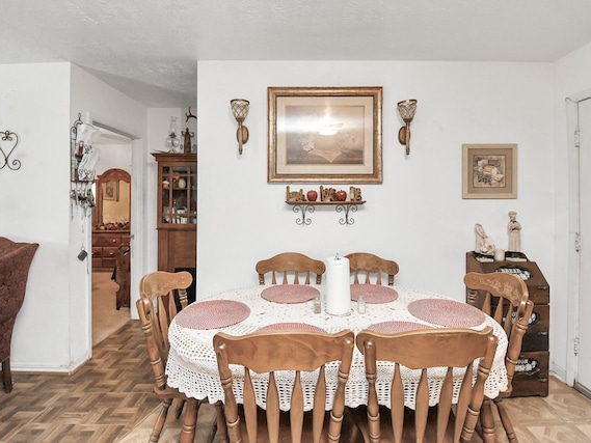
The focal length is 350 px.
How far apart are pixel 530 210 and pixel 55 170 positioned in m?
3.86

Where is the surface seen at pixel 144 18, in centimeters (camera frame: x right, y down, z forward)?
(-92, -125, 214)

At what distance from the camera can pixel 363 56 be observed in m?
2.67

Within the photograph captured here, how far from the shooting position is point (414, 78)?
9.09 ft

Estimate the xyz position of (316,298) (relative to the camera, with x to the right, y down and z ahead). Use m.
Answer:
(0.11, 0.42, 1.90)

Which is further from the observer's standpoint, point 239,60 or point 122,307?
point 122,307

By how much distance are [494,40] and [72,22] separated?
9.23 ft

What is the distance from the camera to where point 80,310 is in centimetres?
302

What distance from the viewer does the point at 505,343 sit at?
144cm

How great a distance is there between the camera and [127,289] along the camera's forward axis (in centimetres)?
438

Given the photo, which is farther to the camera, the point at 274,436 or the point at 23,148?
the point at 23,148

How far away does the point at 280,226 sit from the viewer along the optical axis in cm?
281

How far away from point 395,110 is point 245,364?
7.70 ft

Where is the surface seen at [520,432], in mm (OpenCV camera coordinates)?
(1343, 1256, 2042)

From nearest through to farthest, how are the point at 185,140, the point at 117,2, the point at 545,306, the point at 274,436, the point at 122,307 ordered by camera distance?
the point at 274,436 < the point at 117,2 < the point at 545,306 < the point at 185,140 < the point at 122,307

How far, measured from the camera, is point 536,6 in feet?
6.52

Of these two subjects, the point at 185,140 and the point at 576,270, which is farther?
the point at 185,140

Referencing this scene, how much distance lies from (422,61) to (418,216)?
1242 mm

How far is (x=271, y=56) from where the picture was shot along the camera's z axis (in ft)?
8.81

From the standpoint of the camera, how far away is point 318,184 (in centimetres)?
280

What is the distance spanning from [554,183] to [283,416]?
2739 mm

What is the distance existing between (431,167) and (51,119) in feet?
10.2

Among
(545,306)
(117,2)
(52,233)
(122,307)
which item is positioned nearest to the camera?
(117,2)
